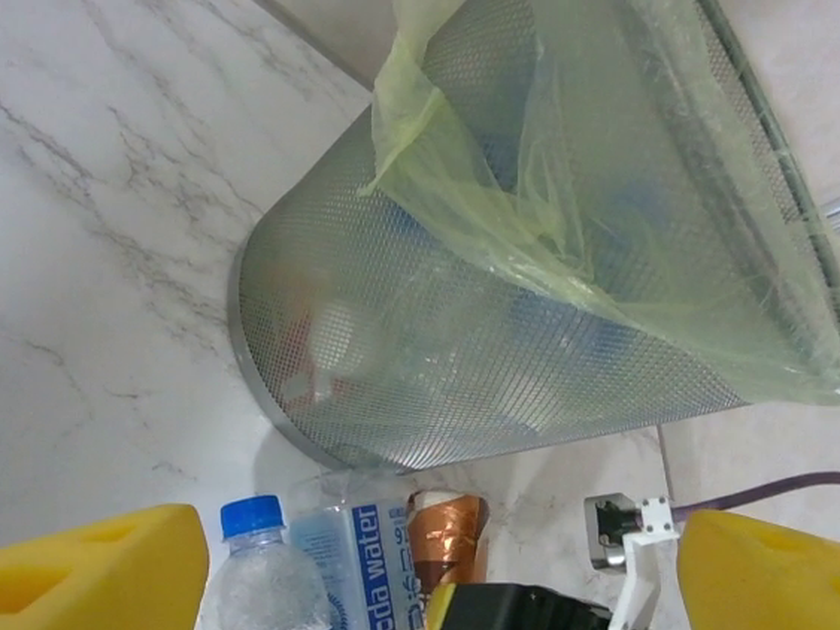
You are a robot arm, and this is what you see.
Is it false or true that the brown bottle near column 446, row 541 lies on the side of the blue-capped bottle near column 267, row 597 opposite the right? -> false
If someone accidentally deleted half the image and the blue-capped bottle near column 267, row 597 survived, which half went, right or left? -> right
